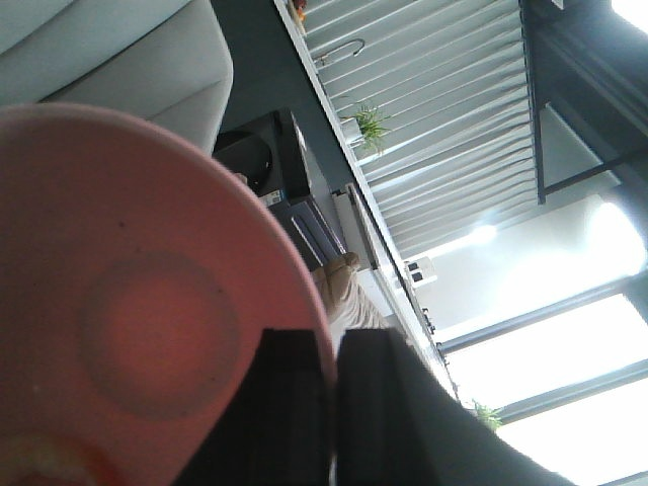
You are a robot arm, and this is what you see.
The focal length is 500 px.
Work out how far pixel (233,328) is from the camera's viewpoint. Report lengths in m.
about 0.171 m
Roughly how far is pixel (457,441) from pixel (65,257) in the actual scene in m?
about 0.142 m
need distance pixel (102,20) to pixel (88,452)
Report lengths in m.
about 0.898 m
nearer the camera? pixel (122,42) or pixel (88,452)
pixel (88,452)
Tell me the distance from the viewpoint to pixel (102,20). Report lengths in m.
about 0.884 m
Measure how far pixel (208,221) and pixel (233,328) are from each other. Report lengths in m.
about 0.041 m
